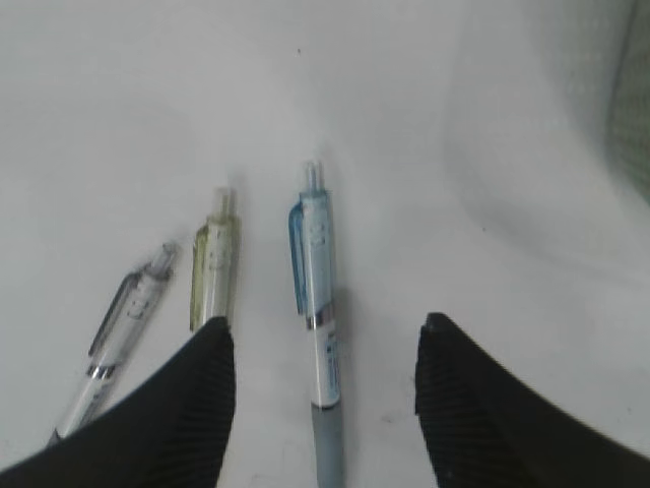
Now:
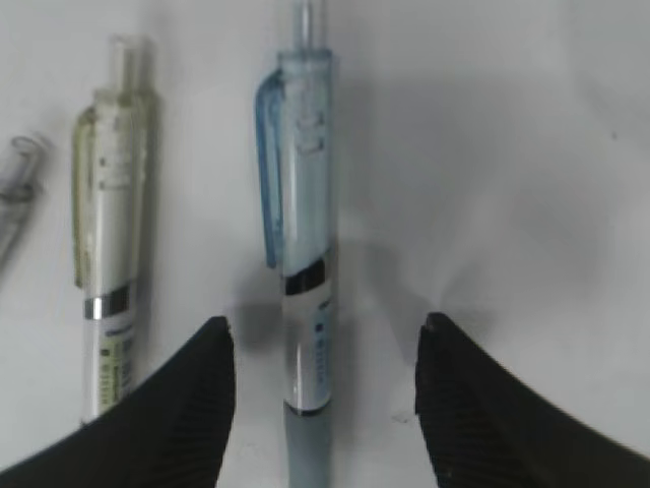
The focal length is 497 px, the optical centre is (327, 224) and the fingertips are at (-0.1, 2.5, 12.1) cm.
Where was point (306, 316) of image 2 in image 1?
[320, 342]
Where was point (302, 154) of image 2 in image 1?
[314, 246]
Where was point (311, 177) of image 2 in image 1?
[319, 259]
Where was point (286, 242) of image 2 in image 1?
[308, 297]
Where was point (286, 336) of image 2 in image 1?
[310, 356]
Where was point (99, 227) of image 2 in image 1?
[206, 290]
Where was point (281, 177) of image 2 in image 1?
[304, 260]
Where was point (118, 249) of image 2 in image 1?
[216, 303]
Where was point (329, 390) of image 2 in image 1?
[338, 393]
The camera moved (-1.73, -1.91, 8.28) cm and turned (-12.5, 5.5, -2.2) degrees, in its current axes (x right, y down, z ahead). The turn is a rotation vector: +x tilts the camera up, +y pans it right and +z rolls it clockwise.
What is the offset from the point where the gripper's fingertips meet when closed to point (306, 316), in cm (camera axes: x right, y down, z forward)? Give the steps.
Same point in image 1: (320, 342)
Lens distortion: small
With the camera's turn undone = (320, 342) rotated by (12.5, -5.5, 2.2) degrees = (270, 230)
Disparity in y = 230 - 316 = -86 px
Pixels from centre = 230 - 224 = 6 px
Depth = (focal length * move down - pixels from centre * move ahead) / disparity = (497 * (-1.91) - 6 * 8.28) / (-86) = (-949.27 - 49.68) / (-86) = -998.95 / (-86) = 11.6 cm
Right of the camera = (x - centre x) * depth / focal length = (306 - 327) * 11.6 / 497 = -0.5 cm
Down from the camera = (y - centre y) * depth / focal length = (316 - 224) * 11.6 / 497 = 2.1 cm
From the fingertips = (right, down, depth) - fingertips = (-0.5, 2.1, 11.6) - (-0.1, 2.5, 12.1) = (-0.4, -0.4, -0.5) cm
Between the fingers? yes
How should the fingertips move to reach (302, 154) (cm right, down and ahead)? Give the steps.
Same point in image 1: (314, 246)
Lens distortion: small
With the camera's turn undone = (314, 246) rotated by (12.5, -5.5, 2.2) degrees = (267, 135)
Disparity in x = 267 - 302 = -35 px
Pixels from centre = 267 - 327 = -60 px
Depth = (focal length * move right - pixels from centre * move ahead) / disparity = (497 * (-1.73) - (-60) * 8.28) / (-35) = (-859.81 - (-496.8)) / (-35) = -363.01 / (-35) = 10.4 cm
Right of the camera = (x - centre x) * depth / focal length = (302 - 327) * 10.4 / 497 = -0.5 cm
Down from the camera = (y - centre y) * depth / focal length = (154 - 224) * 10.4 / 497 = -1.5 cm
From the fingertips = (right, down, depth) - fingertips = (-0.5, -1.5, 10.4) - (-0.1, 2.5, 12.1) = (-0.4, -4.0, -1.7) cm
Between the fingers? no
